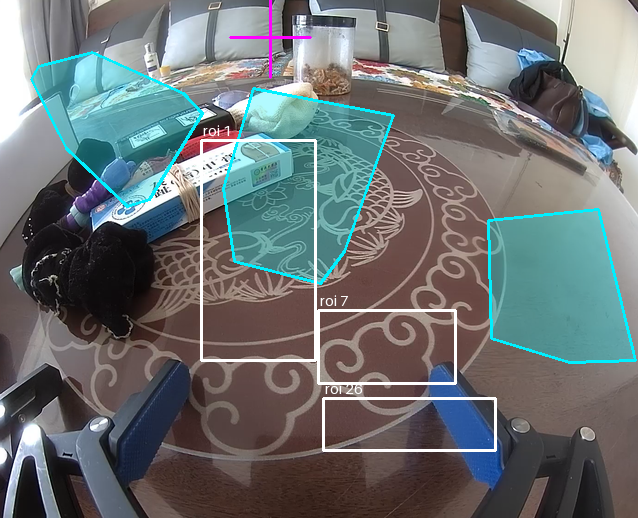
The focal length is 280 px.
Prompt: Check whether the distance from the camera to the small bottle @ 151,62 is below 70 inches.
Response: Yep

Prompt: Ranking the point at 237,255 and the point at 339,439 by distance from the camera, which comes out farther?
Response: The point at 237,255

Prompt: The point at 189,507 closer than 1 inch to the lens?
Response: Nope

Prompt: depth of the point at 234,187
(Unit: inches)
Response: 6.9 inches

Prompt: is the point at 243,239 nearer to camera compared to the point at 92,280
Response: Nope

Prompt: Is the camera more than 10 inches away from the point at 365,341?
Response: Nope

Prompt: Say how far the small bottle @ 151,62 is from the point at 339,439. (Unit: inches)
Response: 48.2 inches

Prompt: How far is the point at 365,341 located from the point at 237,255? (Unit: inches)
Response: 3.3 inches

